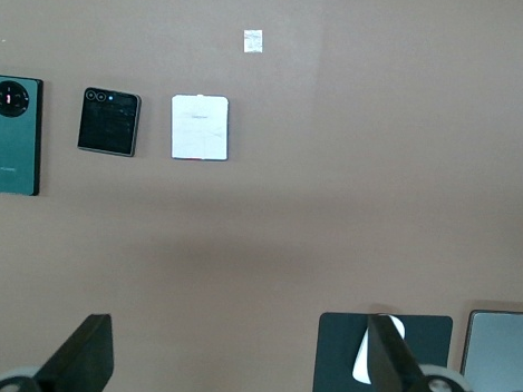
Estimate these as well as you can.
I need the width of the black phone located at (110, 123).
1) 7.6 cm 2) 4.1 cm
1

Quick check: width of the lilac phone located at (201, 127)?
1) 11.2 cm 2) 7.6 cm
2

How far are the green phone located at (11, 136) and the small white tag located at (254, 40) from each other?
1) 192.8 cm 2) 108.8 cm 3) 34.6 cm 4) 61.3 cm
3

